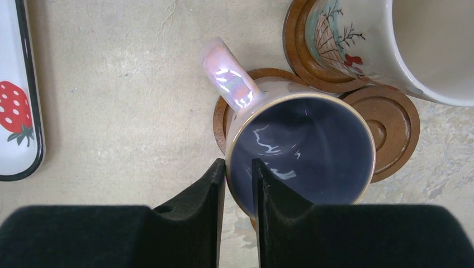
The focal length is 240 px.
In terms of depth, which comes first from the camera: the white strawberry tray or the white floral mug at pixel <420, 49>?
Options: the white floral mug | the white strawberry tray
the white floral mug

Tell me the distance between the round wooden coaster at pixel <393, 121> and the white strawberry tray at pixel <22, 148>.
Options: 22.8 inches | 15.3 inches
15.3 inches

